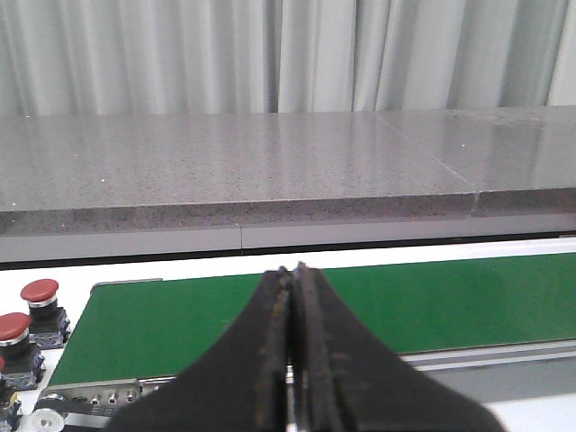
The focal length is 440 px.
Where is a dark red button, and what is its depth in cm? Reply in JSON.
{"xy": [40, 290], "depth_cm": 48.9}
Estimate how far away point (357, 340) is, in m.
0.079
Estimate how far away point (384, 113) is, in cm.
125.4
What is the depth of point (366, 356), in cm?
7.4
